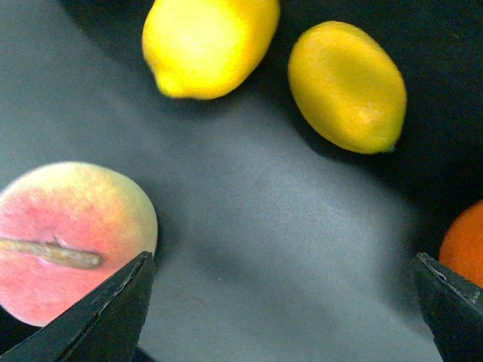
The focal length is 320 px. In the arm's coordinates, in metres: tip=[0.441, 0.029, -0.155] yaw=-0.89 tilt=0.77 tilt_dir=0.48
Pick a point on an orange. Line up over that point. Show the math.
Orange: at (474, 245)
Spot straight below the gripper: (236, 265)
Error right in the picture ≈ 0.102 m
Error up in the picture ≈ 0.011 m
Picture right, in the arm's axes = (cos(yaw), sin(yaw)) = (cos(-0.89), sin(-0.89)) = (0.629, -0.777)
Picture up, in the arm's axes = (-sin(yaw), cos(yaw)) = (0.777, 0.629)
Move = error right × picture right + error up × picture up = 0.102 × (0.629, -0.777) + 0.011 × (0.777, 0.629) = (0.073, -0.072) m
Goal = tip + move = (0.441, 0.029) + (0.073, -0.072) = (0.514, -0.043) m
Distance to move = √(0.073² + (-0.072)²) = 0.103 m
Already lined up (within 0.02 m)? 0.103 ≥ 0.02, so no
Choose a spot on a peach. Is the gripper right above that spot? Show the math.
Peach: at (78, 219)
Spot straight below the gripper: (236, 265)
Error right in the picture ≈ -0.077 m
Error up in the picture ≈ 0.018 m
Picture right, in the arm's axes = (cos(yaw), sin(yaw)) = (cos(-0.89), sin(-0.89)) = (0.629, -0.777)
Picture up, in the arm's axes = (-sin(yaw), cos(yaw)) = (0.777, 0.629)
Move = error right × picture right + error up × picture up = -0.077 × (0.629, -0.777) + 0.018 × (0.777, 0.629) = (-0.034, 0.071) m
Goal = tip + move = (0.441, 0.029) + (-0.034, 0.071) = (0.407, 0.100) m
Distance to move = √((-0.034)² + 0.071²) = 0.079 m
Lined up (within 0.02 m)? 0.079 ≥ 0.02, so no
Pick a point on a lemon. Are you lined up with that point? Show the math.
Lemon: at (347, 87)
Spot straight below the gripper: (236, 265)
Error right in the picture ≈ 0.047 m
Error up in the picture ≈ 0.091 m
Picture right, in the arm's axes = (cos(yaw), sin(yaw)) = (cos(-0.89), sin(-0.89)) = (0.629, -0.777)
Picture up, in the arm's axes = (-sin(yaw), cos(yaw)) = (0.777, 0.629)
Move = error right × picture right + error up × picture up = 0.047 × (0.629, -0.777) + 0.091 × (0.777, 0.629) = (0.100, 0.021) m
Goal = tip + move = (0.441, 0.029) + (0.100, 0.021) = (0.541, 0.050) m
Distance to move = √(0.100² + 0.021²) = 0.102 m
Lined up (within 0.02 m)? 0.102 ≥ 0.02, so no
